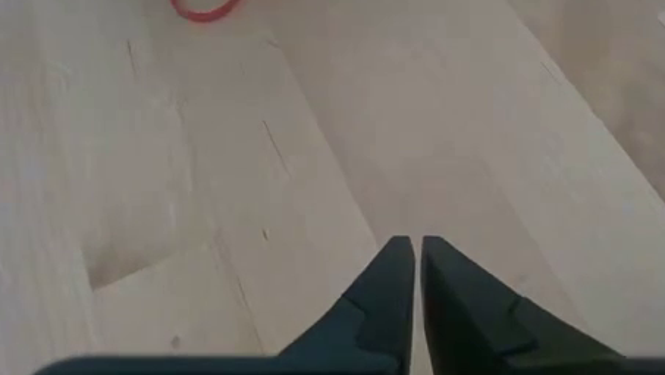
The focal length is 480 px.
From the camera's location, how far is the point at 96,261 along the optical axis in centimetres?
17.5

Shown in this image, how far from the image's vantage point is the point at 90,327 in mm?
165

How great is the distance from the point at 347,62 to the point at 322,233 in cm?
7.3

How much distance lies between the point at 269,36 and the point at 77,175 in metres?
0.09

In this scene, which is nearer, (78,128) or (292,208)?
(292,208)

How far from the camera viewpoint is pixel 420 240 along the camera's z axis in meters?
0.16

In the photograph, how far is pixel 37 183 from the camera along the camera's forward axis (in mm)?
192

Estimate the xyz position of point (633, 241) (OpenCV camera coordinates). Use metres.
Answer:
(0.099, 0.018, 0.149)

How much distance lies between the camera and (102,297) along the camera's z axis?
0.17 metres

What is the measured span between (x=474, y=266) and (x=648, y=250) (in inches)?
3.88

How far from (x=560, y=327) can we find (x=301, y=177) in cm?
12.3

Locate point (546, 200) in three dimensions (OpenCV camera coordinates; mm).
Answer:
(74, 5, 159)

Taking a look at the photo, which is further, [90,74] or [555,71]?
[90,74]

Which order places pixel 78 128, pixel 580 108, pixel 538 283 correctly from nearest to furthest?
pixel 538 283
pixel 580 108
pixel 78 128

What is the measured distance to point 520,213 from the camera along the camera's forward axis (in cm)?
15.9

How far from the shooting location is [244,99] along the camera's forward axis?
0.20 metres

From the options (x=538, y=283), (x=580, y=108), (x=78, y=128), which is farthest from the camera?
(x=78, y=128)

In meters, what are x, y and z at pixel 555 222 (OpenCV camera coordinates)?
(0.076, 0.012, 0.155)

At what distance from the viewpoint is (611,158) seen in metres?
0.16

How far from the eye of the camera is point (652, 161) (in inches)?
6.25

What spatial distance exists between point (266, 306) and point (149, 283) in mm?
42

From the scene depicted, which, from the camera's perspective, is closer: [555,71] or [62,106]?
[555,71]

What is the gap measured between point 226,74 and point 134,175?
0.05 meters
